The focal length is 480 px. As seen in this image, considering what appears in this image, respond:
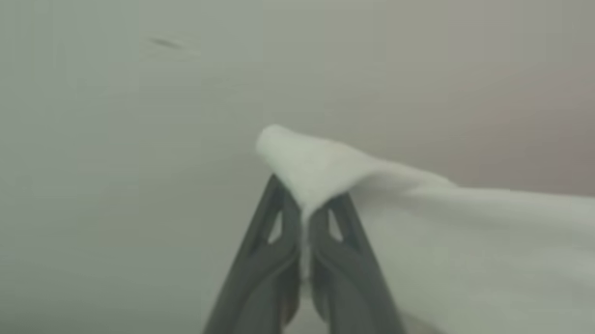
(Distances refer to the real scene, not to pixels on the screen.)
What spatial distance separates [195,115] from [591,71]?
233 mm

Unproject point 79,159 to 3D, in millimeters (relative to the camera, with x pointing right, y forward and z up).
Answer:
(-147, 325, 5)

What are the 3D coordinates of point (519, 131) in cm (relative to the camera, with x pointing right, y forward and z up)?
(13.4, 28.0, 2.1)

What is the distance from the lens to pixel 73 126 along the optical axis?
12.16 inches

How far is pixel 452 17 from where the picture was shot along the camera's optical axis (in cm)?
24.5

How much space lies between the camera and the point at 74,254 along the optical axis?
38.1cm

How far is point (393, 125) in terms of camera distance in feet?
0.938

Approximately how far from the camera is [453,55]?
10.11 inches

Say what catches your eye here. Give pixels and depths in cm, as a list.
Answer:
- plain pale wall [94, 8]: 26.1 cm

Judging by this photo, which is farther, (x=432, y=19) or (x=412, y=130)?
(x=412, y=130)

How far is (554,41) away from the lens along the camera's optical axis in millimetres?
246

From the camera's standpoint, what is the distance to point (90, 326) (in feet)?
1.411

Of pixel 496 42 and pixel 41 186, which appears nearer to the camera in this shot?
pixel 496 42

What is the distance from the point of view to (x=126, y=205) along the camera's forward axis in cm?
34.4

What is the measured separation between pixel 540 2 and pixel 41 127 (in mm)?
309

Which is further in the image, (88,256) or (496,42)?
(88,256)

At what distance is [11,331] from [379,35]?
419 mm

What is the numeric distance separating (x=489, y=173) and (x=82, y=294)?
1.110ft
